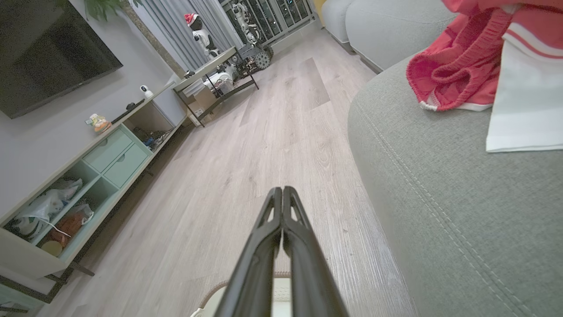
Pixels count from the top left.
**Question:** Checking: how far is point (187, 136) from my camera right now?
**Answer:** 236.7 centimetres.

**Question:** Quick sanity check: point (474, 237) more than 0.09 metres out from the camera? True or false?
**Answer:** True.

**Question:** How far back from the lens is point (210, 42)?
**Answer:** 299.1 centimetres.

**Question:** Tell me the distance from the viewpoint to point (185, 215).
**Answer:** 113.4 centimetres.

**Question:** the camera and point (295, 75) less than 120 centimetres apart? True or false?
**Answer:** False.

